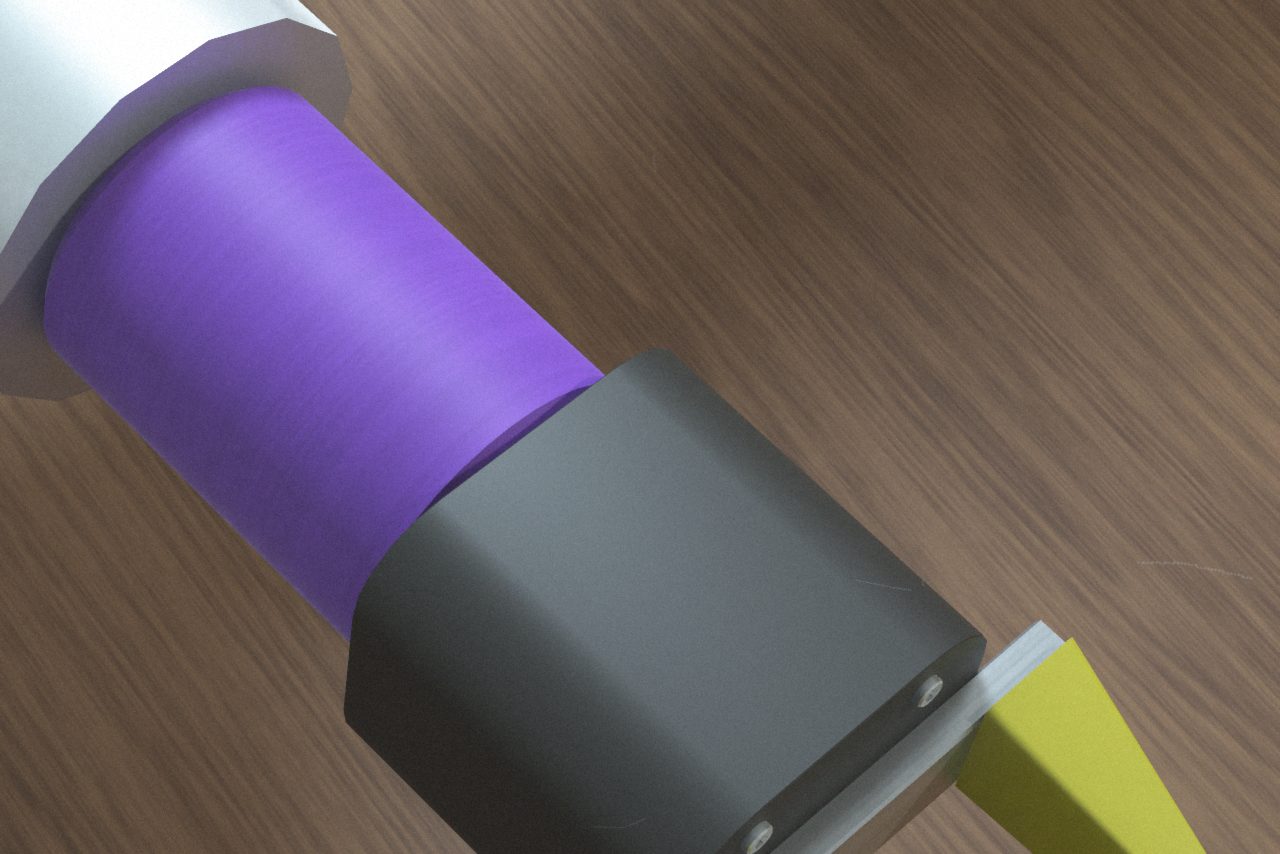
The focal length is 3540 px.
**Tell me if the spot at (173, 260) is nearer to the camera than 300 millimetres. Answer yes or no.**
no

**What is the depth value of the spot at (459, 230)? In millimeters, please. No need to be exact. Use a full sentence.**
Along the camera's viewing axis, the spot at (459, 230) is 691 millimetres out.

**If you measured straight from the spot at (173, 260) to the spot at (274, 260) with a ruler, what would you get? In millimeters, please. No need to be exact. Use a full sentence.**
Going straight from the spot at (173, 260) to the spot at (274, 260) covers 15 millimetres.

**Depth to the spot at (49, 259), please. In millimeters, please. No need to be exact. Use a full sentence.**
From the lens, the spot at (49, 259) is about 527 millimetres away.

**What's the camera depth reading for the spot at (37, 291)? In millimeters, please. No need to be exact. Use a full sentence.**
The depth of the spot at (37, 291) is 530 millimetres.

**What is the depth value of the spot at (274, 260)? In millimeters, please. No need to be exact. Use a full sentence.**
Looking through the camera, the spot at (274, 260) is about 510 millimetres away.

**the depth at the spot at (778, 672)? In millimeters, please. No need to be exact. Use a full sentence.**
The estimated depth of the spot at (778, 672) from the camera is 480 millimetres.

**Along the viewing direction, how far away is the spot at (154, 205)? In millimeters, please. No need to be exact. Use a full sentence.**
The spot at (154, 205) appears at a camera distance of 515 millimetres.

